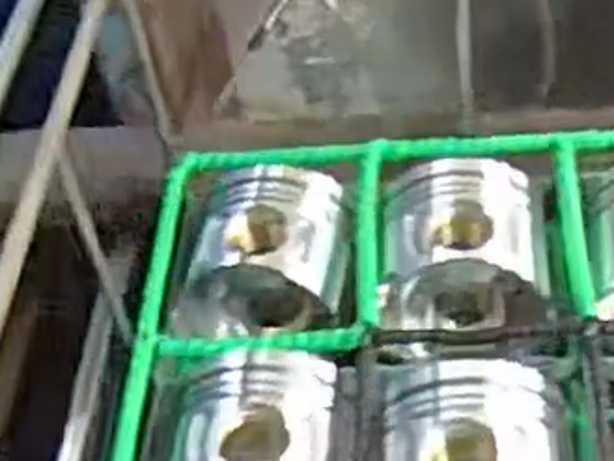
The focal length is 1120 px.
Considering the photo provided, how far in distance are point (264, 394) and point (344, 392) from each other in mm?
46

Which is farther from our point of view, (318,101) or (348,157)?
(318,101)

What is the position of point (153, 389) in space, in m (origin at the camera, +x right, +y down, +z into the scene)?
(-0.091, 0.095, 0.684)

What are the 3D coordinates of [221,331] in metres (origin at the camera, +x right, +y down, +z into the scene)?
(-0.056, 0.066, 0.751)

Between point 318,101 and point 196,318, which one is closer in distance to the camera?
point 196,318

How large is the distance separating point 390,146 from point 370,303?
0.436ft

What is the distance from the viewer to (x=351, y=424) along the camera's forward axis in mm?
625

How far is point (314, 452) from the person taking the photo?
61.0 cm

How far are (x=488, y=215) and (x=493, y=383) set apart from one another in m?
0.107

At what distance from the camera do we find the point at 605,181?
27.87 inches

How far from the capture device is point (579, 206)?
695 mm

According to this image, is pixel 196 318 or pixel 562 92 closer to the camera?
pixel 196 318

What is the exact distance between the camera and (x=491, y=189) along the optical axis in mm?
707

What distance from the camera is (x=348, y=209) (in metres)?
0.738

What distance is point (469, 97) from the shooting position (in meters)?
1.217

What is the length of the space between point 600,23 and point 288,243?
1.702 ft

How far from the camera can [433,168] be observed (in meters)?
0.734

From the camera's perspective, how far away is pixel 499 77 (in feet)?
3.836

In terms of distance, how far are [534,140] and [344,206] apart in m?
0.133

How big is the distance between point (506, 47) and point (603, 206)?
0.481 meters

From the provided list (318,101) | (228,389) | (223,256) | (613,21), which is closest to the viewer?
(228,389)

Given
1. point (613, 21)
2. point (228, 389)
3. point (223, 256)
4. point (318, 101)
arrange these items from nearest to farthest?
1. point (228, 389)
2. point (223, 256)
3. point (613, 21)
4. point (318, 101)

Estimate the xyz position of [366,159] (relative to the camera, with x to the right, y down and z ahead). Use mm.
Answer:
(40, -47, 749)
